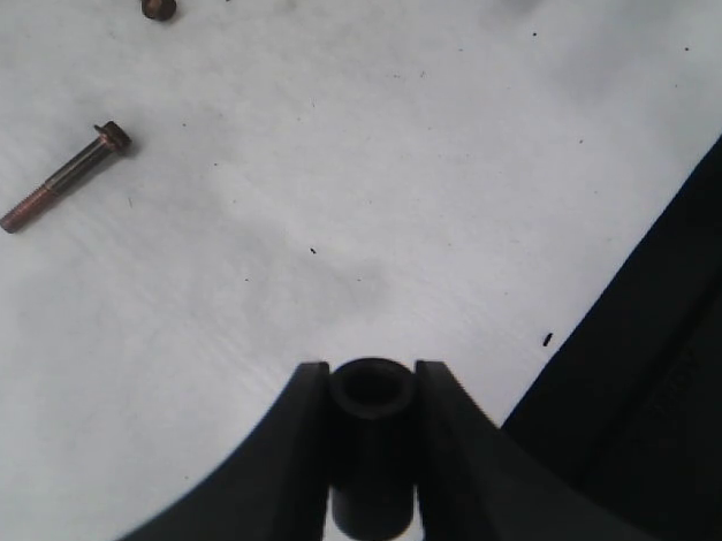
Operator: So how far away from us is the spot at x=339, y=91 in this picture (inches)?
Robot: 13.0 inches
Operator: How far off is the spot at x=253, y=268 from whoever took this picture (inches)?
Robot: 11.9 inches
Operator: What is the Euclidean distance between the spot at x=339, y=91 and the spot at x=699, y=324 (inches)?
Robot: 9.6 inches
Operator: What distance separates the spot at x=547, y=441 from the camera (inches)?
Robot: 11.8 inches
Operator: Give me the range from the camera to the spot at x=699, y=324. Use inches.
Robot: 12.8 inches
